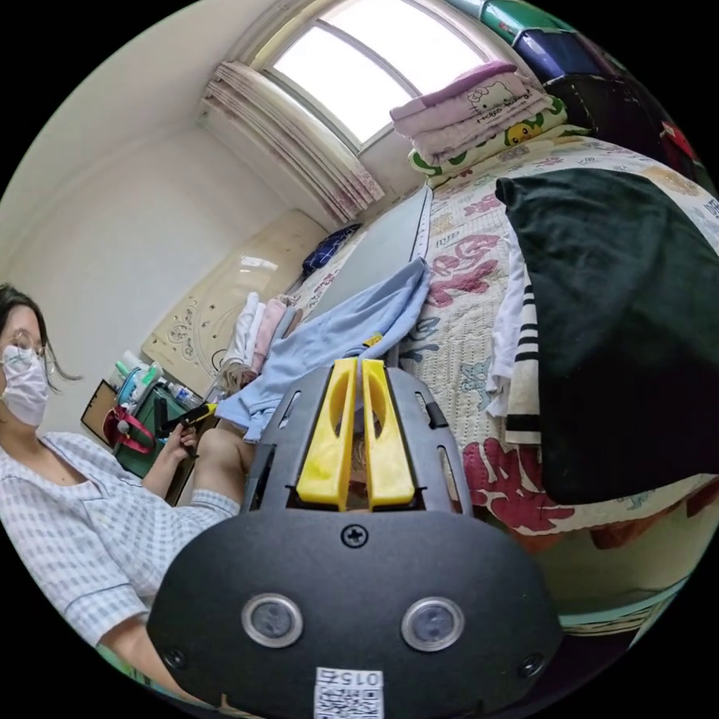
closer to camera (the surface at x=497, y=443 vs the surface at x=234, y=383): The surface at x=497, y=443.
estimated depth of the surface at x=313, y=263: 1841 mm.
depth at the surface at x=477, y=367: 268 mm.
